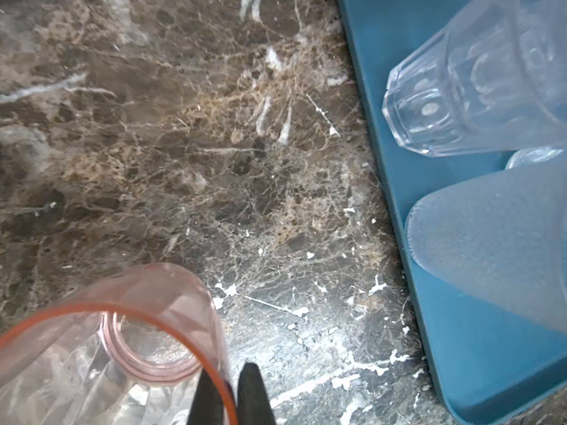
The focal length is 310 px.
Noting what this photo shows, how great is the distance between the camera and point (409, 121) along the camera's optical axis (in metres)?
0.21

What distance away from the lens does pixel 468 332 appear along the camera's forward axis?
25.4 cm

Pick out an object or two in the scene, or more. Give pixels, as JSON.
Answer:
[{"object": "small pinkish glass", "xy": [94, 386]}]

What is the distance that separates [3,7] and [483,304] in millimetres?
354

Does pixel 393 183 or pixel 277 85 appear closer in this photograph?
pixel 277 85

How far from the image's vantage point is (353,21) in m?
0.22

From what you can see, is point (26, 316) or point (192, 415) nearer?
point (192, 415)

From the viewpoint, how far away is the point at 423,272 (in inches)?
9.32

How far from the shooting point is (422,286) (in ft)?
0.78

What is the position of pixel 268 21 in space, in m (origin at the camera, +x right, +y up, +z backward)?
(-0.011, 0.115, -0.199)

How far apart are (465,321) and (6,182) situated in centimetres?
30.5

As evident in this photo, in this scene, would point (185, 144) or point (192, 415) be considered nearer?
point (192, 415)

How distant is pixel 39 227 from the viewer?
0.15m

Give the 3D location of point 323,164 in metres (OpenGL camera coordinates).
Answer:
(0.024, 0.030, -0.214)

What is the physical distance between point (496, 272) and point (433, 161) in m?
0.10

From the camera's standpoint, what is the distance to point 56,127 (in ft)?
0.49

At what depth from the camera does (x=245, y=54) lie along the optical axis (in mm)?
193

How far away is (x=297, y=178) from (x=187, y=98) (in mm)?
83
